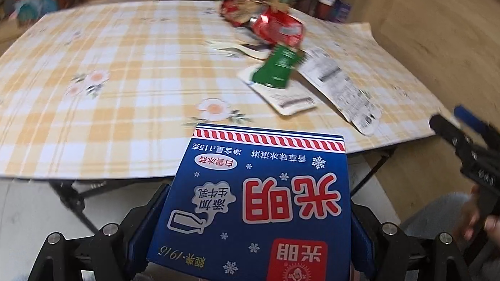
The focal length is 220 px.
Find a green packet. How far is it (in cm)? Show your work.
Pixel: (278, 63)
Endpoints: (266, 60), (291, 74)
Apparent size = √((291 − 266)² + (74 − 60)²) = 29 px
Real size ≈ 3.8 cm
Depth = focal length × real size / apparent size = 220 × 3.8 / 29 = 28.8 cm
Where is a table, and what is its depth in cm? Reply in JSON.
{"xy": [71, 101], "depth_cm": 20.6}
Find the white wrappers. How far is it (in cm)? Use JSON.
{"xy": [341, 86], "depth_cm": 33.3}
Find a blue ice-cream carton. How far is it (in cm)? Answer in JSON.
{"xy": [256, 209], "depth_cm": 7.9}
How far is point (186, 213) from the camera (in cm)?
8.0
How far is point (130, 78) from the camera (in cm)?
25.9
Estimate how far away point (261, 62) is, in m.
0.362
